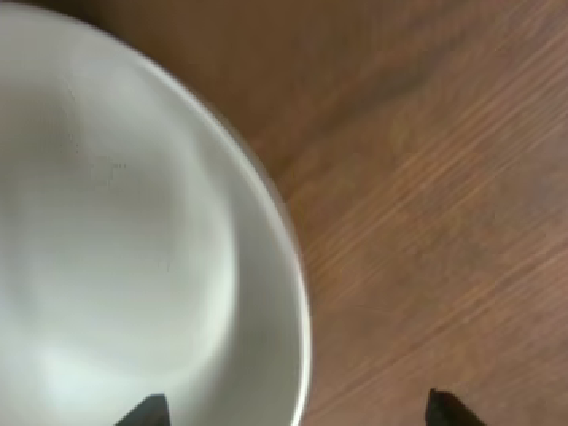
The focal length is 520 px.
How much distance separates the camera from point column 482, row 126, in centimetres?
17.1
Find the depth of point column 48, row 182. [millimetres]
219
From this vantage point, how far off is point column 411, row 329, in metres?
0.198
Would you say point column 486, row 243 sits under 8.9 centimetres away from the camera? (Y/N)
N.
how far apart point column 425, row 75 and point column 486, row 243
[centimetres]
6.2
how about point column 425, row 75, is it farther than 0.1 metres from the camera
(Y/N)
Y.
